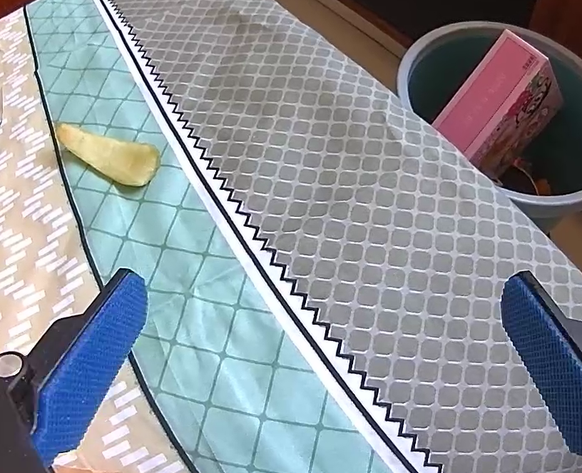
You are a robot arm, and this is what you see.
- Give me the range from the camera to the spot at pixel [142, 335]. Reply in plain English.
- The spot at pixel [142, 335] has a depth from the camera of 21.4 centimetres.
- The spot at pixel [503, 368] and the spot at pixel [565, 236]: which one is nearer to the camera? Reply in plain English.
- Between the spot at pixel [503, 368] and the spot at pixel [565, 236], the one closer to the camera is the spot at pixel [503, 368].
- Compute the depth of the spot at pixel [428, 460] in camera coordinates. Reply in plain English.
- Judging by eye, the spot at pixel [428, 460] is 17.8 centimetres from the camera.
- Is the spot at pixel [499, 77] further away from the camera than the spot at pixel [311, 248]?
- Yes.
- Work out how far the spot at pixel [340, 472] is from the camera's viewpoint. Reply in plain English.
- From where the picture was taken, the spot at pixel [340, 472] is about 17.9 centimetres away.
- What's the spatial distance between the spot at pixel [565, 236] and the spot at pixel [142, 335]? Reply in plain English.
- The estimated distance from the spot at pixel [142, 335] to the spot at pixel [565, 236] is 75.1 centimetres.
